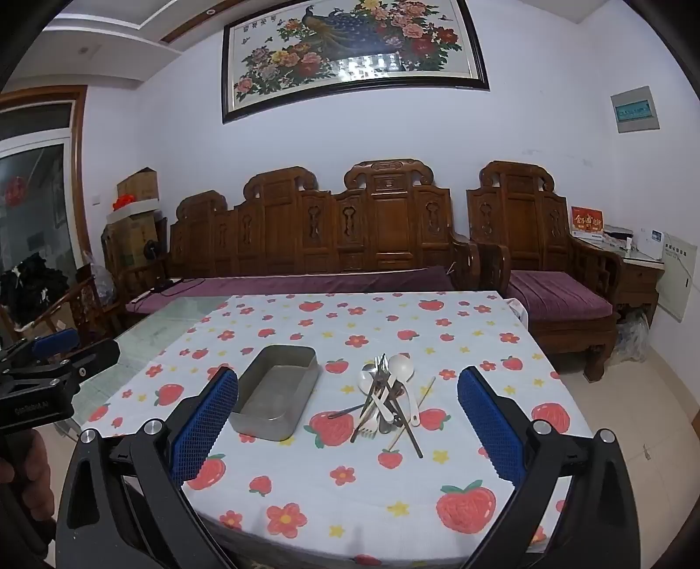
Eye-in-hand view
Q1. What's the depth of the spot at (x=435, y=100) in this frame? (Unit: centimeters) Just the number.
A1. 124.7

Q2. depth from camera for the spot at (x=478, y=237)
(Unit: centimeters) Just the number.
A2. 140.8

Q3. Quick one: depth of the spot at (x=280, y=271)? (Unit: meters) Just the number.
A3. 1.677

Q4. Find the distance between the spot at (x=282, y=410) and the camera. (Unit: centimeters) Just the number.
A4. 44.7

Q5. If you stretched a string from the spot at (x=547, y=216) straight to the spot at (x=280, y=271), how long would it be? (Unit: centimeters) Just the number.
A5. 172.2

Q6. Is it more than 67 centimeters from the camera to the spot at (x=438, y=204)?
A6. Yes.

